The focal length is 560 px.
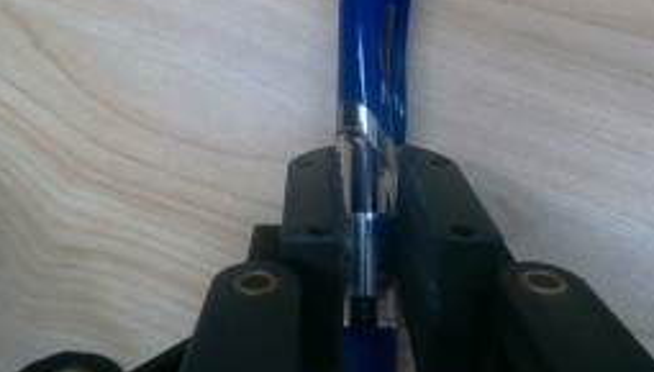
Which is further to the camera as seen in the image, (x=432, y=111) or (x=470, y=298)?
(x=432, y=111)

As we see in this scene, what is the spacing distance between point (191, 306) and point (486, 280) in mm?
67

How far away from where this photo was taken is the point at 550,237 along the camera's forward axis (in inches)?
4.49

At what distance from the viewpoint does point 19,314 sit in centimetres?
12.1

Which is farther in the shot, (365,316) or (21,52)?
(21,52)

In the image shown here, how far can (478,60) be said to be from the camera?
0.126 m

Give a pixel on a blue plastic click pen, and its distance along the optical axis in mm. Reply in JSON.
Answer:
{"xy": [373, 106], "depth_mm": 99}

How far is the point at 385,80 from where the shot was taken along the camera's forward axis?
10.3 centimetres

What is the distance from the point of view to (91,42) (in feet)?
0.454

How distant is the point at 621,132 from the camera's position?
11.8cm

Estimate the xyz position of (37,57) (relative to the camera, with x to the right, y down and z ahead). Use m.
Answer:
(-0.074, -0.033, 0.139)

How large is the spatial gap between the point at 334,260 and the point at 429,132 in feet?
0.185

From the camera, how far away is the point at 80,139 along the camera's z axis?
131 millimetres

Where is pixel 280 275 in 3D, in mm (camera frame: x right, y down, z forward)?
(-6, 12, 73)

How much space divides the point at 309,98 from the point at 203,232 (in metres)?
0.038

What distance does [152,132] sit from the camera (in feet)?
0.426

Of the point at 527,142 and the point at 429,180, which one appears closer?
the point at 429,180

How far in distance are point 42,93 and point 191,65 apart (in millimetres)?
38
